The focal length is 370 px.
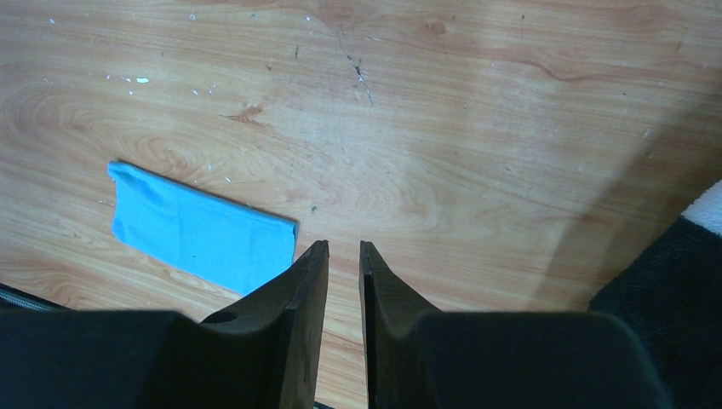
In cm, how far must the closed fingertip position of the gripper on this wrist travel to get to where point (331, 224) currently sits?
7.1

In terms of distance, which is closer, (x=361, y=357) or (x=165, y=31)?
(x=165, y=31)

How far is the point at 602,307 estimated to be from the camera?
0.471 ft

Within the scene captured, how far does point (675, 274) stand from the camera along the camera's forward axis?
127 millimetres

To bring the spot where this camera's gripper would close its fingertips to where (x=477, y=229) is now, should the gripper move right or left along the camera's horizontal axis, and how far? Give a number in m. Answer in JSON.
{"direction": "right", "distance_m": 0.070}

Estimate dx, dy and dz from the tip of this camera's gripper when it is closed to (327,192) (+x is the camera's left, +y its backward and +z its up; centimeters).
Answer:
(1.1, -6.4, 2.5)

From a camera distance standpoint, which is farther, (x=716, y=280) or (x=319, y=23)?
(x=319, y=23)

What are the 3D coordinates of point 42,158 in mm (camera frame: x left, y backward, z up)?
(235, -270, 33)

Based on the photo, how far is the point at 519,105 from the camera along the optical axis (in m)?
0.169

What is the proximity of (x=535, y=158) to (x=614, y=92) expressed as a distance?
0.135ft

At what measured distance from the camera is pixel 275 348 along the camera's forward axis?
62 millimetres

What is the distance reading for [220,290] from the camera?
0.265 m

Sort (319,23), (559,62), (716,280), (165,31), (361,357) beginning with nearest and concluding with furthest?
1. (716,280)
2. (559,62)
3. (319,23)
4. (165,31)
5. (361,357)

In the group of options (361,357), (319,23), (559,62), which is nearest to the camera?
(559,62)

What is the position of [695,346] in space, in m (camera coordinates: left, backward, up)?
(-0.113, -0.122, -0.048)

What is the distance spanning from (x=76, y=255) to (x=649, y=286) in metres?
0.376

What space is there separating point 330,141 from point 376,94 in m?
0.036

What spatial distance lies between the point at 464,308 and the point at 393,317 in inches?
6.16

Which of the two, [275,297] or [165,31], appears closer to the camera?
[275,297]

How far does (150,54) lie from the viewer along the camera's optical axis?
216 millimetres

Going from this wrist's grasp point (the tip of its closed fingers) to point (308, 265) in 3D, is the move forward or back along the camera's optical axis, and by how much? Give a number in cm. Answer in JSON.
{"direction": "back", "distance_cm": 3.6}

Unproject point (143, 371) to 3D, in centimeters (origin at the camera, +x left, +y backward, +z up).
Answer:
(1.8, -3.1, -1.4)

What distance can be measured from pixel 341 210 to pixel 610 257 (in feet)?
0.462

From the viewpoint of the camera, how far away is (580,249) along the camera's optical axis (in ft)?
0.600

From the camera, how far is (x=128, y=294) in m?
0.295

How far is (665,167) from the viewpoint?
0.161m

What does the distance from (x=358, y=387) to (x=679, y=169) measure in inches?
8.87
